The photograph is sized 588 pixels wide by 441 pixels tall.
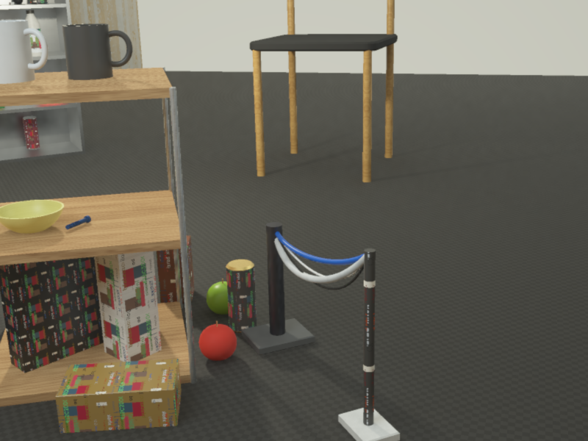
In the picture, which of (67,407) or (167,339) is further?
(167,339)

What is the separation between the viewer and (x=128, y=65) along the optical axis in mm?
5954

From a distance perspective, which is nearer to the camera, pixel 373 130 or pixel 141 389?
pixel 141 389

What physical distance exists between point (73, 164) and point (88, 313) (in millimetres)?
1657

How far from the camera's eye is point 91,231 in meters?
1.238

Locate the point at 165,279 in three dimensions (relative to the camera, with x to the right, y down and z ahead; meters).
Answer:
(-0.267, 0.123, 1.557)

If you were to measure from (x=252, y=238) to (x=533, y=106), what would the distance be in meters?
2.471

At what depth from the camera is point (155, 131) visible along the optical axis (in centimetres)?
349.3

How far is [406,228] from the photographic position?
2022 mm

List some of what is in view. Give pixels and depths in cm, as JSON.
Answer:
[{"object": "mug", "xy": [92, 51], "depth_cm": 122.4}, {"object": "bowl", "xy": [30, 212], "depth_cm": 129.3}]

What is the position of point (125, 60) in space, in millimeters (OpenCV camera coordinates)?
(-285, -270, 1265)

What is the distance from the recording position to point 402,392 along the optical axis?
3.983 feet

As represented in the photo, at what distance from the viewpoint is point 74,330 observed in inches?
52.21

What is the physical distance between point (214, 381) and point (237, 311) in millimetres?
187

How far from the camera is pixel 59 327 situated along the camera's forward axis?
1304 mm

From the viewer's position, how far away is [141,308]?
1.290 m

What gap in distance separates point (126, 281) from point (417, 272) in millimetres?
730

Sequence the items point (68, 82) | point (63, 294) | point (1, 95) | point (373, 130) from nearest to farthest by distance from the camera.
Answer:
point (1, 95) < point (68, 82) < point (63, 294) < point (373, 130)
